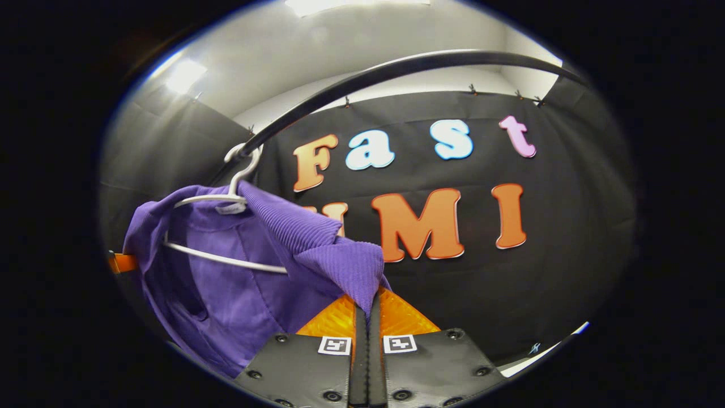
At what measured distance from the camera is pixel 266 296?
20.5cm

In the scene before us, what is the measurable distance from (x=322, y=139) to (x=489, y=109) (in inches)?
38.60

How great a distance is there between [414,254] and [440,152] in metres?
0.51

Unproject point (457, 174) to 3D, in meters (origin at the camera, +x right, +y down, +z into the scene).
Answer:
(0.393, -0.160, 0.674)

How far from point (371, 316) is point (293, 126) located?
133.1cm

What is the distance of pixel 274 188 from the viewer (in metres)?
1.06

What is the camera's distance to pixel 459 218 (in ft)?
2.14

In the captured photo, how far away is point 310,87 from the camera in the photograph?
1.74 meters

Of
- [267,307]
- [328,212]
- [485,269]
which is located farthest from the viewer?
[328,212]

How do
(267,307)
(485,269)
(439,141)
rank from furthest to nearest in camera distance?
(439,141) → (485,269) → (267,307)

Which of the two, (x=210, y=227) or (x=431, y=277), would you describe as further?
(x=431, y=277)

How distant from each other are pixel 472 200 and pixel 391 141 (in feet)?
1.57

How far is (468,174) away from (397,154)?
332 millimetres

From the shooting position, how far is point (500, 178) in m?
0.60

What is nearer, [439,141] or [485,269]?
[485,269]

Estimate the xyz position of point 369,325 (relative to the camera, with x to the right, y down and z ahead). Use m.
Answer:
(0.003, 0.075, 0.083)

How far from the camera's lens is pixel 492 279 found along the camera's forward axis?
567mm

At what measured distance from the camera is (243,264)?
0.20 metres

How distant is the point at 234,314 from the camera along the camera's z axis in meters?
0.17

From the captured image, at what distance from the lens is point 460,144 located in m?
0.69

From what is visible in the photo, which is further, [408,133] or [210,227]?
[408,133]

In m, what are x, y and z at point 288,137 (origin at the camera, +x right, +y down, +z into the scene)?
(-0.523, -0.557, 1.088)

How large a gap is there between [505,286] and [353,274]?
81.8 cm
